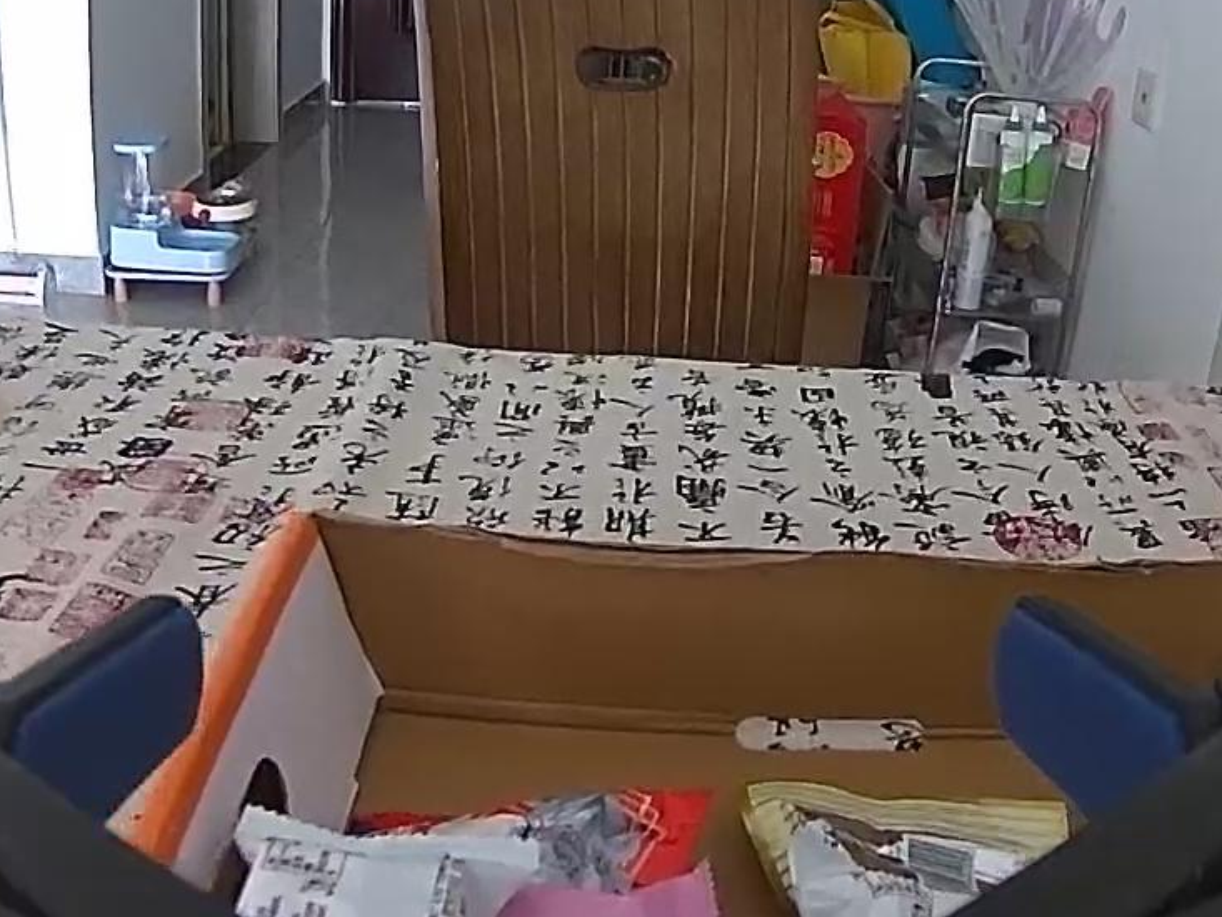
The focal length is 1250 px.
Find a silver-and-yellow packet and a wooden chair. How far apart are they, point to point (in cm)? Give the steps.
Silver-and-yellow packet: pixel (904, 856), depth: about 29.5 cm
Wooden chair: pixel (621, 155), depth: about 115.1 cm
Offset in the image plane: about 28.5 cm
Depth offset = 115.1 - 29.5 = 85.6 cm
Total distance = sqrt(offset in the image plane^2 + depth offset^2) = sqrt(28.5^2 + 85.6^2) = 90.2 cm
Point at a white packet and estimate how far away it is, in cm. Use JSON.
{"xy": [362, 897], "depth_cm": 20.4}
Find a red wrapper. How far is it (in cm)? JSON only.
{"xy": [629, 814], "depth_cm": 28.5}
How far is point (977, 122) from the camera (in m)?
1.951
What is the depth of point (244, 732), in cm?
26.9
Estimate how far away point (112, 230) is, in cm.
271.0
